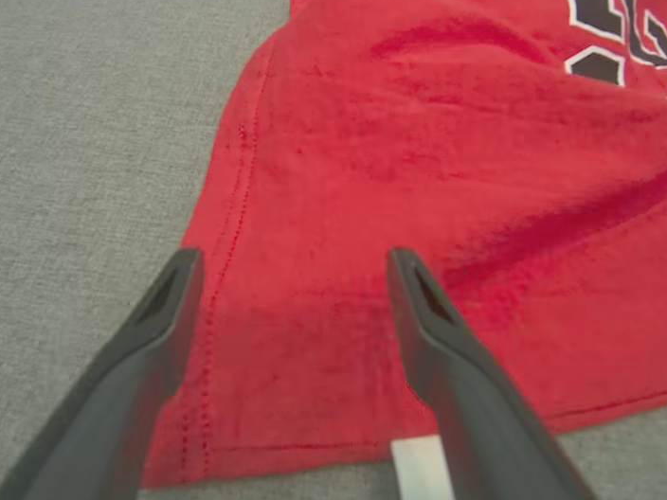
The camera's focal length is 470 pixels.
Is pixel (461, 182) nearer the camera than pixel (120, 49) is? Write 1 for yes and 0 for no.
Answer:
1
Find the depth of pixel (231, 106). Reply in plain English.
Answer:
Close to 174 millimetres.
How far from pixel (53, 263) is pixel (543, 377)? Reply in plain English.
Answer:
They're about 149 millimetres apart.
Work out how far pixel (370, 149) is from the camera's viewpoint. Reply in plain English.
Answer:
156 millimetres or so.
What's the 3D distance pixel (351, 456) to pixel (370, 149)? Reply in plain English.
Answer:
Somewhere around 95 millimetres.
How far back from the lens is pixel (53, 263)? Reply in plain English.
Answer:
The depth is 137 millimetres.
Measure how far pixel (231, 106) and pixel (461, 182) are from each other. Reply in plain English.
Answer:
My estimate is 90 millimetres.
At what distance from the camera does pixel (351, 456) appear? Reply in plain English.
Answer:
118 millimetres.
